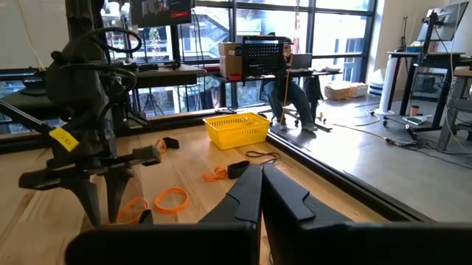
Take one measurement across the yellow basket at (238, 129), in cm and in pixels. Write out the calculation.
True size ≈ 15.5 cm
Opposite edges: (208, 135), (268, 126)
Size in the image = √((268 − 208)² + (135 − 126)²) = 61 px
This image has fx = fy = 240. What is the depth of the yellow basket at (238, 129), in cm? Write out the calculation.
Distance = focal length × true size ÷ size in the image = 240 × 15.5 ÷ 61 = 61.0 cm
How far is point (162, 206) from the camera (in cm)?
38.5
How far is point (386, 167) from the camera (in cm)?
220.2
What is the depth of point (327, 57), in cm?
443.9
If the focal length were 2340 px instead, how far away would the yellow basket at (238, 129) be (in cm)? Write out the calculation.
Distance = focal length × true size ÷ size in the image = 2340 × 15.5 ÷ 61 = 594.6 cm
